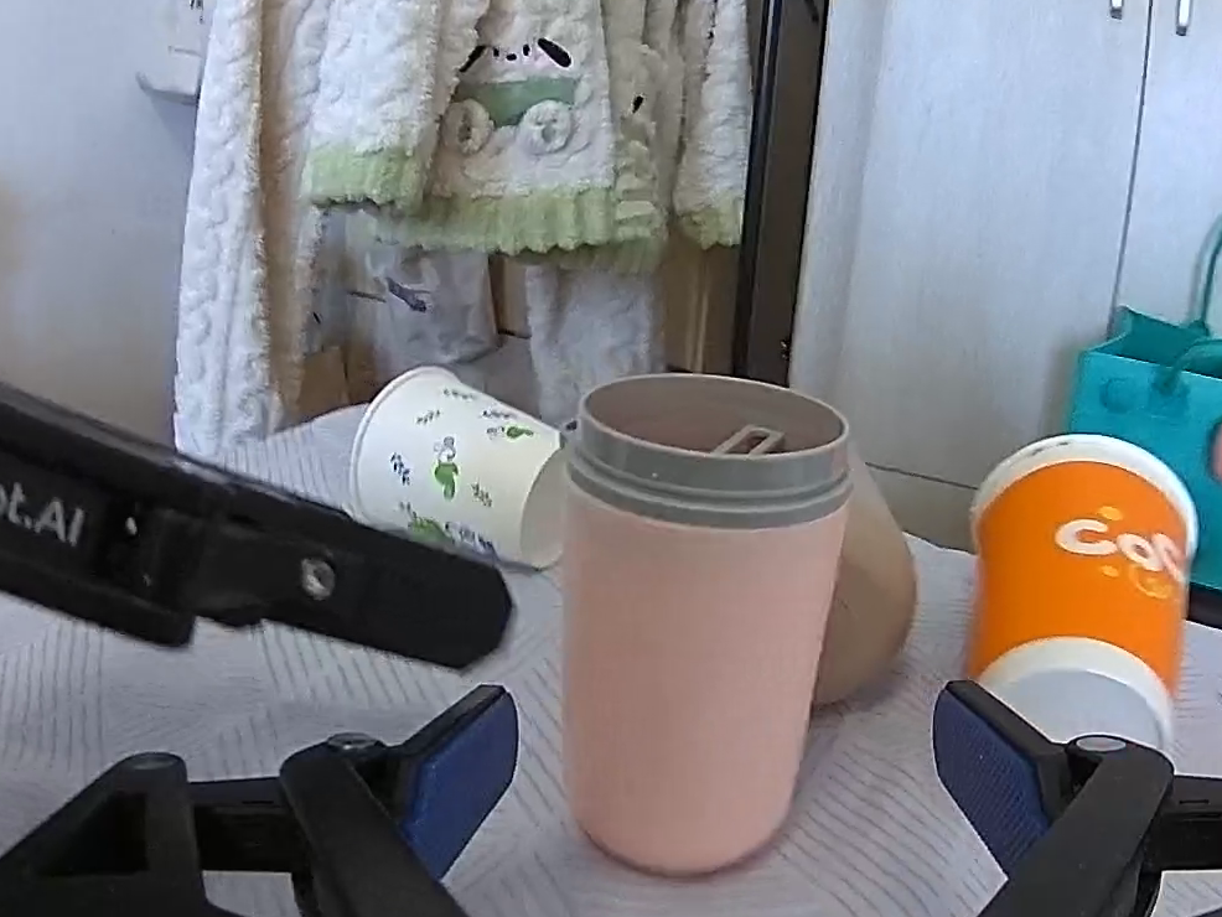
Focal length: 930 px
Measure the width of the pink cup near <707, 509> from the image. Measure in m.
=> 0.056
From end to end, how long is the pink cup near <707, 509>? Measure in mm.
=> 117
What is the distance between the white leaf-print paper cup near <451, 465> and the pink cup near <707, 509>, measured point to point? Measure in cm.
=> 19.0
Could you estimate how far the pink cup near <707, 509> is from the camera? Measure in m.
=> 0.172
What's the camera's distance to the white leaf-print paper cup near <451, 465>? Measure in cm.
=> 33.5
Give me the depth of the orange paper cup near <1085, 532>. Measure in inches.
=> 10.8
